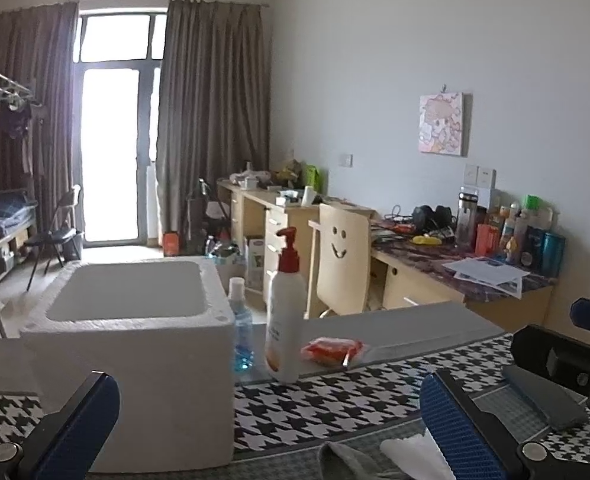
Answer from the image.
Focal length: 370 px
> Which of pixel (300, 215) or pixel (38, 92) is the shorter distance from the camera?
pixel (300, 215)
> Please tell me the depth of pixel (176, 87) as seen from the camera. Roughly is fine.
3.4 m
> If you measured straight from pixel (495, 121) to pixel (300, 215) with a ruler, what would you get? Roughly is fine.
1.1 m
